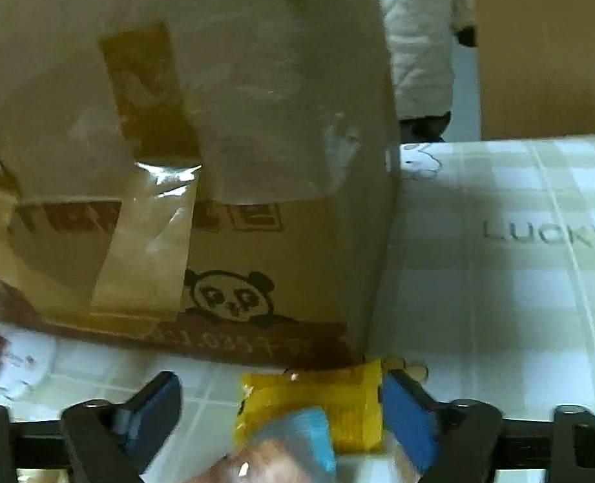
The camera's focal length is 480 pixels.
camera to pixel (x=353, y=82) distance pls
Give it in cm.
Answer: 19.5 cm
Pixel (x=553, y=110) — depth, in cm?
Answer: 48.7 cm
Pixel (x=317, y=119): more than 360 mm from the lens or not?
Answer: no
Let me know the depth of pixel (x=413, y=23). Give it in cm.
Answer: 65.3 cm
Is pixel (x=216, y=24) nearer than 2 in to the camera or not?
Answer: no
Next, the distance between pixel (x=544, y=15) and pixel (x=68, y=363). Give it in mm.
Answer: 543 mm
